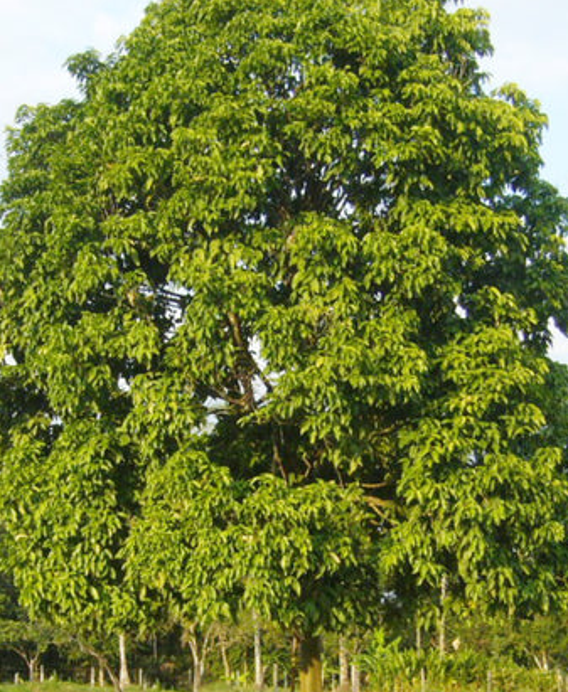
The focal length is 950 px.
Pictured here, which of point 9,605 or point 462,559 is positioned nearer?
point 462,559

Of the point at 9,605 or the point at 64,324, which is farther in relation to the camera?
the point at 9,605

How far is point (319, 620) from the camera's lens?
14.6 metres

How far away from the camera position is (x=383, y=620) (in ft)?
55.5

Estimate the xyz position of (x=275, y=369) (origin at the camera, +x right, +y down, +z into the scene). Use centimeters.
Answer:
(-12, 34, 1388)

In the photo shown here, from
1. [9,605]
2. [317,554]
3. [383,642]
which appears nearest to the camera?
[317,554]

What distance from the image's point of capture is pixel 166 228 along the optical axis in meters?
14.8

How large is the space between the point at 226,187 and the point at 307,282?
189 cm

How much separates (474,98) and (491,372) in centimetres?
505

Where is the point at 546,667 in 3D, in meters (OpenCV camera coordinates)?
(12.19, 14.92, 43.81)

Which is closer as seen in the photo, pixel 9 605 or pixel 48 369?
pixel 48 369

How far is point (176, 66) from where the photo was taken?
16133 mm

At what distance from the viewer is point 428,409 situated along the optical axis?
1461 centimetres

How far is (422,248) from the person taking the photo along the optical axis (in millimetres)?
14349

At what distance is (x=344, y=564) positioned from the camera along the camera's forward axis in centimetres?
1450

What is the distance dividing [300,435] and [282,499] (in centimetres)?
185

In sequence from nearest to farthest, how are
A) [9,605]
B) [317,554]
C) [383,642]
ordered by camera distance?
[317,554]
[383,642]
[9,605]

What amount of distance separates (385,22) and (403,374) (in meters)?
6.68

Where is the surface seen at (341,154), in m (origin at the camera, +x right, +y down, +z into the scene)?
(0.90, -3.02, 15.05)

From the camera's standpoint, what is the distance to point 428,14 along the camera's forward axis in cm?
1635

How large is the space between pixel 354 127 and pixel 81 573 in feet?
26.5

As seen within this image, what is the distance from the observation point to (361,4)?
55.1 ft

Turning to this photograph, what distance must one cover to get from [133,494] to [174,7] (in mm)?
9064
